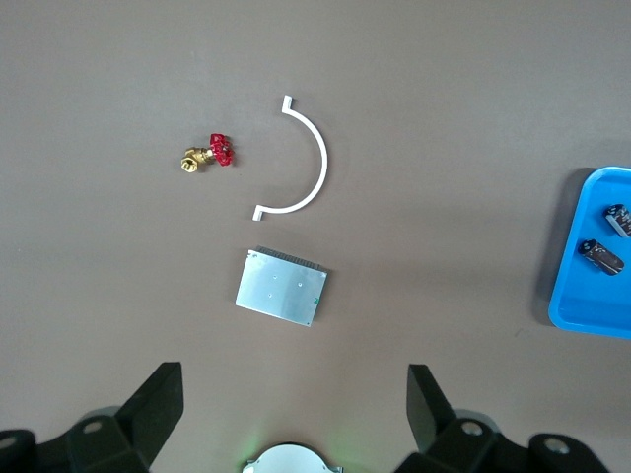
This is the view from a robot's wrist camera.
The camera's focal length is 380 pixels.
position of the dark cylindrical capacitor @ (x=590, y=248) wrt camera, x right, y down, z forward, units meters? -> (0.420, 0.013, 0.586)
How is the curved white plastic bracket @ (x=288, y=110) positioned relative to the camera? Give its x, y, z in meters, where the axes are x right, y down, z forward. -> (-0.045, -0.194, 0.571)
